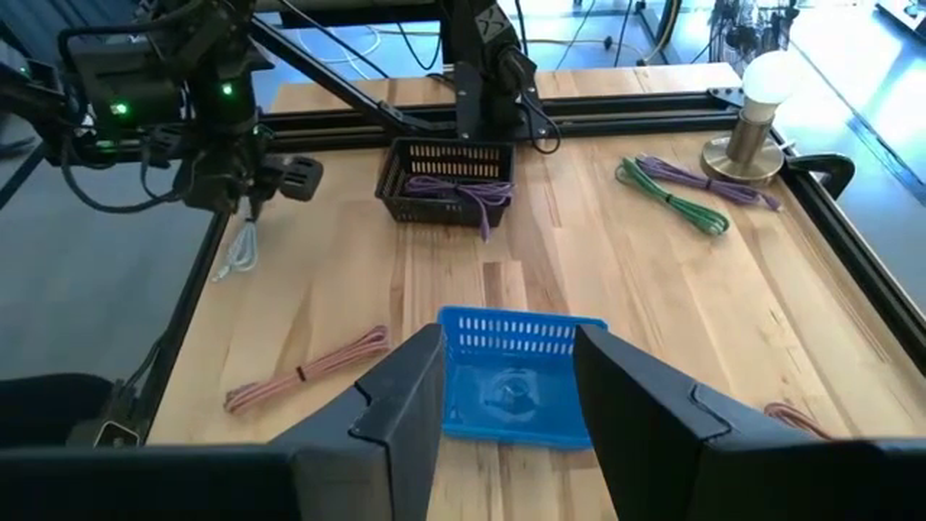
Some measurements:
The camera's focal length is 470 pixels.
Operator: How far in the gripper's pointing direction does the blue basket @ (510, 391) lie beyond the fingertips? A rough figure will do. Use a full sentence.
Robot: Only counting the approach direction, the blue basket is forward of the fingertip plane by 0.28 meters.
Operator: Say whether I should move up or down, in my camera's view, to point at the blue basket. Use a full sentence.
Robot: To face the blue basket head-on, the arm should shift in its camera frame down.
